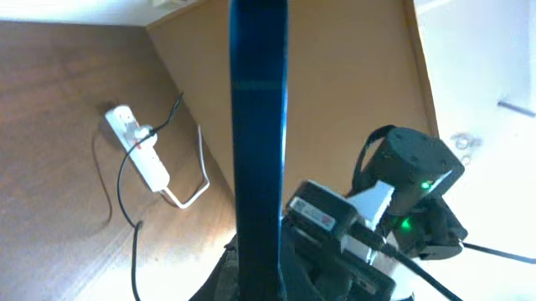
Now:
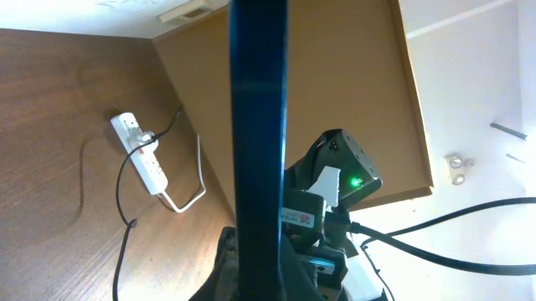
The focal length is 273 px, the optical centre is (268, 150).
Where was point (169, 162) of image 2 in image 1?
[170, 156]
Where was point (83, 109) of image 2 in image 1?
[73, 105]
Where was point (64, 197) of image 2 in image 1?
[58, 201]
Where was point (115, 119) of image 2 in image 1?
[110, 114]
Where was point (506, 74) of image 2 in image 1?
[514, 50]
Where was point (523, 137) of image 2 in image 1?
[532, 115]
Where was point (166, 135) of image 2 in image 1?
[165, 128]
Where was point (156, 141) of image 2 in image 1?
[155, 135]
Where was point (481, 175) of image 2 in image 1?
[488, 155]
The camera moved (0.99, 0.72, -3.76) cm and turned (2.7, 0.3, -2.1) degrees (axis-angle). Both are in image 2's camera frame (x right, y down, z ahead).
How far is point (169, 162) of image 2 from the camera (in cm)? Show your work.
In image 1: (170, 156)
Lens distortion: small
Without the rotation = (170, 156) rotated by (-2.7, -0.3, 2.1) degrees = (168, 165)
Disparity in y = 165 − 162 = 3 px, too small to triangulate
Estimated depth ≈ 79.7 cm
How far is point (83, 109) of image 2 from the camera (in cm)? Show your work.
In image 1: (73, 105)
Lens distortion: small
Without the rotation = (73, 105) rotated by (-2.7, -0.3, 2.1) degrees = (74, 111)
Disparity in x = 74 − 83 = -9 px, too small to triangulate
Estimated depth ≈ 54.5 cm
